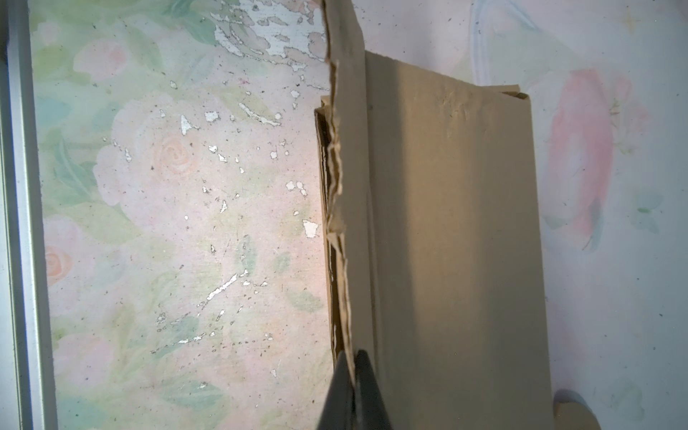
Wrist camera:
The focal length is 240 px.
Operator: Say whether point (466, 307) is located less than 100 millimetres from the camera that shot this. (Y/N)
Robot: N
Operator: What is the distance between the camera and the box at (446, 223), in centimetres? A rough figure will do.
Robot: 15
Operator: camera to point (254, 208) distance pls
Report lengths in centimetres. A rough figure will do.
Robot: 22
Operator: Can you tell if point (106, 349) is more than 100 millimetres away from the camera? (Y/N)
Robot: Y
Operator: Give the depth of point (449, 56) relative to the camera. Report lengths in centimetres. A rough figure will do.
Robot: 25
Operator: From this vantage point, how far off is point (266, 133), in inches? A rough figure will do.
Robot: 9
